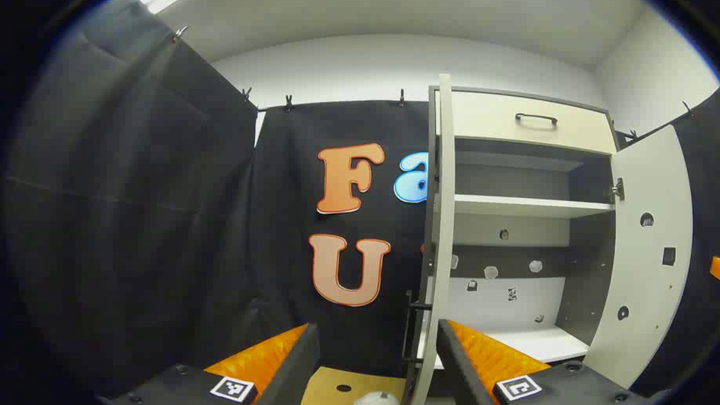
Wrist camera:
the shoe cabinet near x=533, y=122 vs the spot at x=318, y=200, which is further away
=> The spot at x=318, y=200 is more distant.
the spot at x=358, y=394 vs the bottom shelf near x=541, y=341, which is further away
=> The spot at x=358, y=394 is more distant.
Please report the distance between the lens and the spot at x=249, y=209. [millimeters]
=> Approximately 993 millimeters.
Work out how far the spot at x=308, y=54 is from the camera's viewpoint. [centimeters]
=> Close to 178.8 centimeters.
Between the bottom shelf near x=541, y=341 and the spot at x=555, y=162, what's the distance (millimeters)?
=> 628 millimeters
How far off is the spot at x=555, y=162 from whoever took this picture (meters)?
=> Looks like 0.582 meters.
